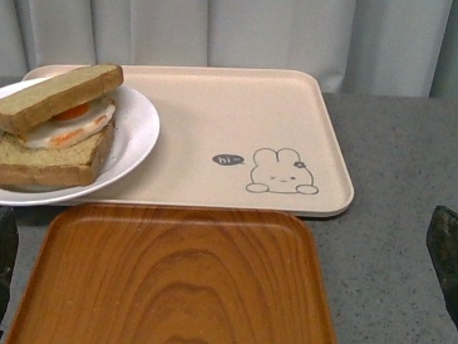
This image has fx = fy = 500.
Gripper-view vertical move to the orange wood-grain tray at (172, 304)	down
TCP to the toast at (15, 113) along tool axis	13 in
forward distance from the fingertips along the gripper's axis to the orange wood-grain tray at (172, 304)	7 in
the toast at (15, 113) L/R of the gripper	left
